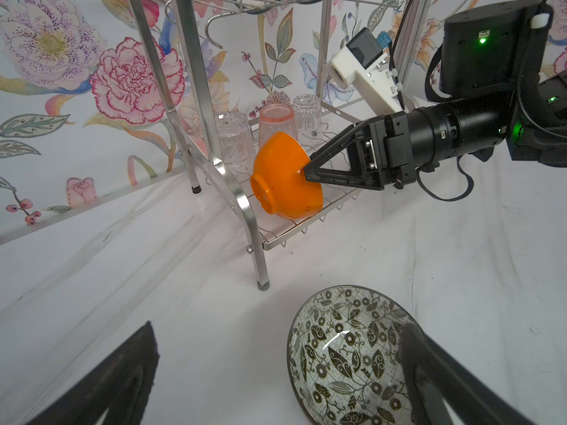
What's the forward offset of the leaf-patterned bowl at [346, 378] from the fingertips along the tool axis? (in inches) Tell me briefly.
Around 2.9 inches to go.
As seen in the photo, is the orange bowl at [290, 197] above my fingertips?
Yes.
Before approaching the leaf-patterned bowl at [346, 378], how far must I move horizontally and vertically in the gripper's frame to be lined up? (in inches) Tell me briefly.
Move 2.6 inches to the right and 6.2 inches down.
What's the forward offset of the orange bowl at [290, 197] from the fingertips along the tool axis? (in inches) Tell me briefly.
Around 8.0 inches to go.
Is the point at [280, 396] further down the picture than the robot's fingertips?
Yes.
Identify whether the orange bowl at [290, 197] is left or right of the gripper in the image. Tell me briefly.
Right, judging by the image.
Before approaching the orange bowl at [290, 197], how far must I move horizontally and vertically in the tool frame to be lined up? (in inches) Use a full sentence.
Move the gripper 0.7 inches to the right and 1.8 inches down.
